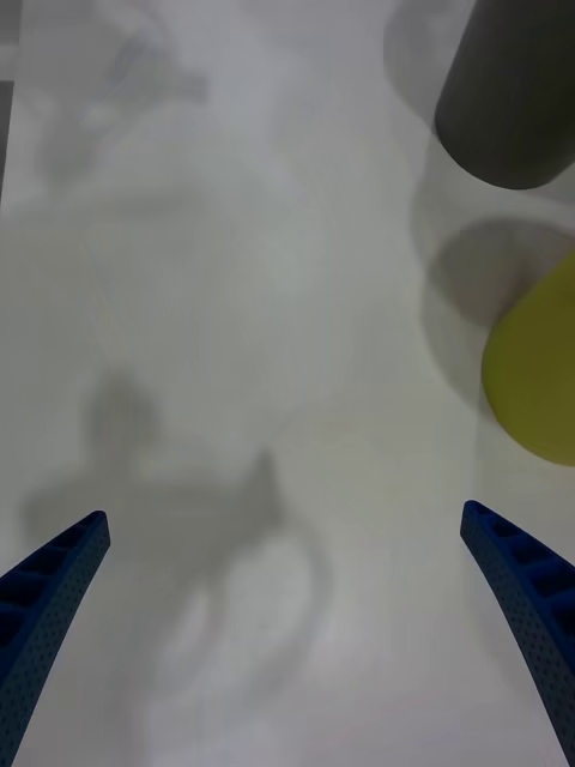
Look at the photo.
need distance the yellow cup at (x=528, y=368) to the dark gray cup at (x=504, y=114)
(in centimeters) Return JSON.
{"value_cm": 23.5}

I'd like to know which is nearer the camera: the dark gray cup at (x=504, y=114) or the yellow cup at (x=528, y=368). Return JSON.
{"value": "yellow cup"}

